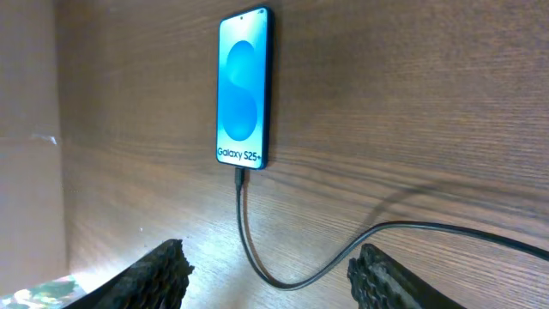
Which of the two, the spot at (216, 278) or the spot at (456, 167), is further from the camera? Answer in a sentence. -> For the spot at (216, 278) versus the spot at (456, 167), the deeper object is the spot at (216, 278).
Out of the spot at (210, 22) and the spot at (415, 187), which one is the farther away? Answer in a sentence. -> In terms of distance to the camera, between the spot at (210, 22) and the spot at (415, 187) the larger belongs to the spot at (210, 22).
The spot at (111, 87) nearer to the lens than the spot at (237, 45)? -> no
